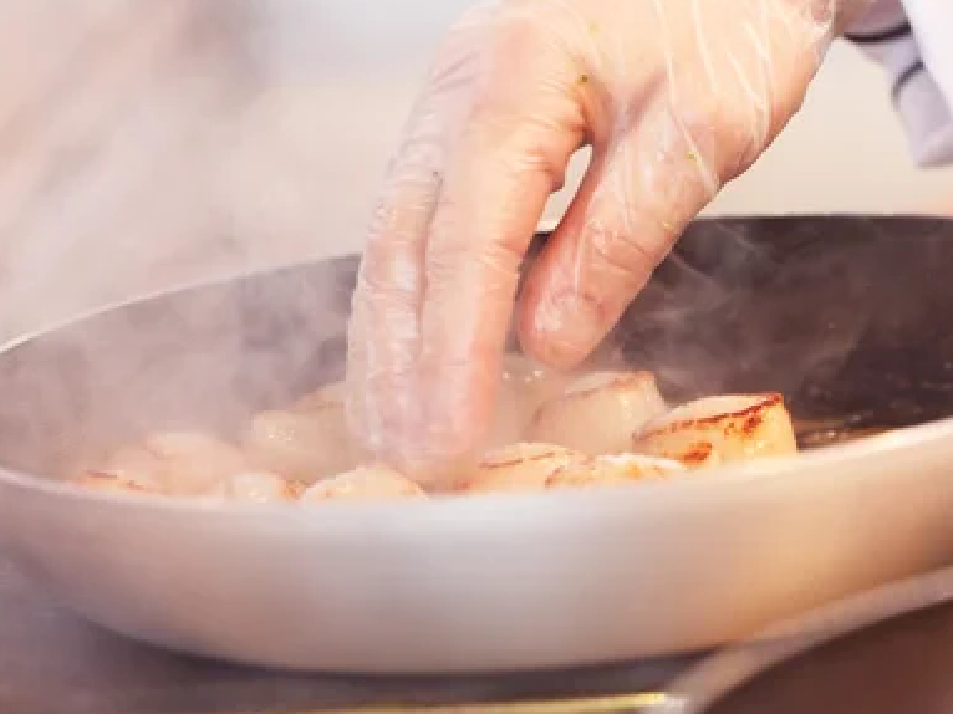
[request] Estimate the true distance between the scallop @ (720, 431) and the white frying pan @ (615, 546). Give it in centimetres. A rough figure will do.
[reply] Approx. 11 centimeters.
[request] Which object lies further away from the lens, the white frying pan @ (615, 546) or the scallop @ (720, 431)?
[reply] The scallop.
